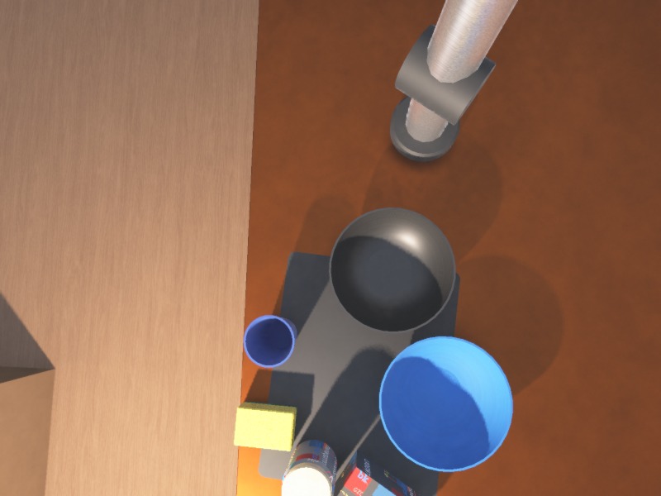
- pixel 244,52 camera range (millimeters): 1548
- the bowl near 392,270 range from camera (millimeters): 731
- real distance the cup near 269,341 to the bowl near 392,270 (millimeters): 236
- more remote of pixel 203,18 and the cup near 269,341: pixel 203,18
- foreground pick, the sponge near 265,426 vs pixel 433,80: pixel 433,80
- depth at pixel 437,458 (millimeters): 658
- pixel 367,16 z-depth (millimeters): 778
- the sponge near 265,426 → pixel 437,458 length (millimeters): 267
